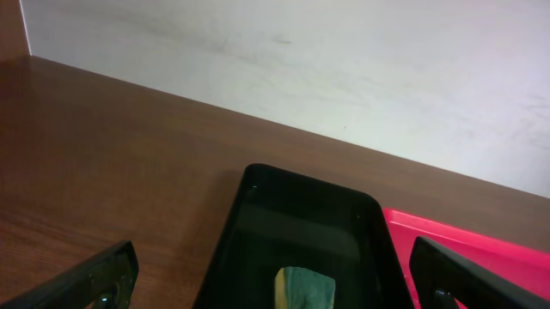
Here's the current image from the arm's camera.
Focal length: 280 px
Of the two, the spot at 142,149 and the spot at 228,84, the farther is the spot at 228,84.
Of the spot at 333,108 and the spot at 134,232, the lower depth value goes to the spot at 134,232.
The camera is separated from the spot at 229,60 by 57.4 cm.
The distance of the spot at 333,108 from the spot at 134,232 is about 45.7 cm.
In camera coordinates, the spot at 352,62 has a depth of 55.8 cm.
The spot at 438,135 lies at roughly 61.8 cm from the camera.
